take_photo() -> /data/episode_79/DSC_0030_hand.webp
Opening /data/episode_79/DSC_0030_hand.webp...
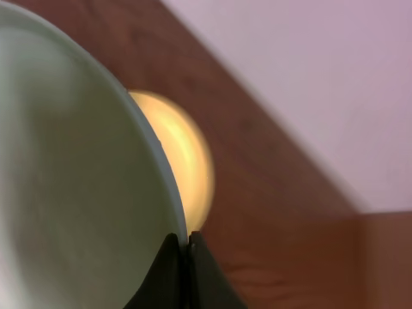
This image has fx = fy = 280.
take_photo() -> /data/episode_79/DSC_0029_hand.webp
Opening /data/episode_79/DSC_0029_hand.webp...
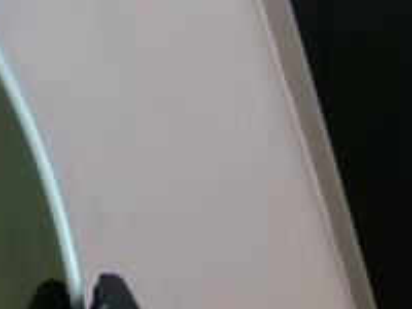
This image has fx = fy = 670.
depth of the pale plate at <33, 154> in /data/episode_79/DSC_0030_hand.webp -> 10.7 cm
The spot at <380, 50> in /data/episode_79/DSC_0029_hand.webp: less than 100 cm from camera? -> Yes
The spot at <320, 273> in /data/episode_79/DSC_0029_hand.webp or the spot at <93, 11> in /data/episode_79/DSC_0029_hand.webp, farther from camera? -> The spot at <320, 273> in /data/episode_79/DSC_0029_hand.webp
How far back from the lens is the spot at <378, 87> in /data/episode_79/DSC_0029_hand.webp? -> 83.3 cm
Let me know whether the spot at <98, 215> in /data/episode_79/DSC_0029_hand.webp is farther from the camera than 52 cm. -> Yes
